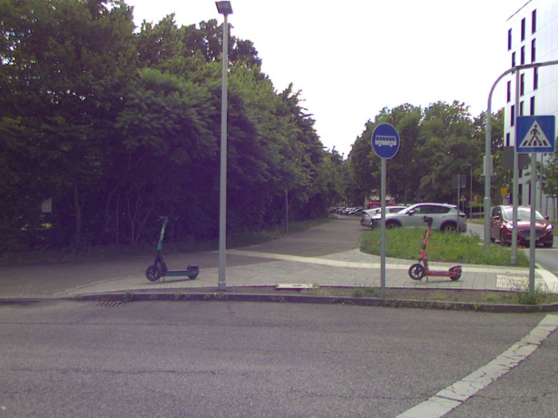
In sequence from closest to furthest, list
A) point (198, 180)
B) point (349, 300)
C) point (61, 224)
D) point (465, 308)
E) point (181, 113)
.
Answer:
point (465, 308)
point (349, 300)
point (181, 113)
point (61, 224)
point (198, 180)

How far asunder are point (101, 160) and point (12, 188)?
4453 mm

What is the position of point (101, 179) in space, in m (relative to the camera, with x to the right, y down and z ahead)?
(-5.49, -0.87, 17.40)

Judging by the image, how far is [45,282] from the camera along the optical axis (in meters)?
11.3

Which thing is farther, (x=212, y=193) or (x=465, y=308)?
(x=212, y=193)

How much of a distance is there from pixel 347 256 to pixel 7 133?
9297mm

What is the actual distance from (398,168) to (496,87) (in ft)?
95.9

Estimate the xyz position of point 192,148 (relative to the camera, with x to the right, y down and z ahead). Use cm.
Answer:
(-247, -167, 1633)

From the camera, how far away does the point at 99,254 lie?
1558 cm

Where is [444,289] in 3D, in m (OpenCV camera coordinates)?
(2.91, 1.38, 10.76)

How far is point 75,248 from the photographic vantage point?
16428 millimetres

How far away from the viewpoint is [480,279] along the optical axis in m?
11.9

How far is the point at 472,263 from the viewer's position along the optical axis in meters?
15.1

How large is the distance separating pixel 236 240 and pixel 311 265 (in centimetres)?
603

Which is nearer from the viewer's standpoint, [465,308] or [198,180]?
[465,308]

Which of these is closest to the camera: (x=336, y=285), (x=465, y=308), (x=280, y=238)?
(x=465, y=308)

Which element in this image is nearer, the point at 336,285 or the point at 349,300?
the point at 349,300

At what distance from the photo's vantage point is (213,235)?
21.0m

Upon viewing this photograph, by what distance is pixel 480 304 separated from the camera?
9246 millimetres

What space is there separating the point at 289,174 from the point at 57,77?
8.37m

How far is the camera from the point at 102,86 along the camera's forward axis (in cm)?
1484

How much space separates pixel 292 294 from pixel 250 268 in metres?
3.42

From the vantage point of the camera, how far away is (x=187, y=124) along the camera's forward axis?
51.0ft
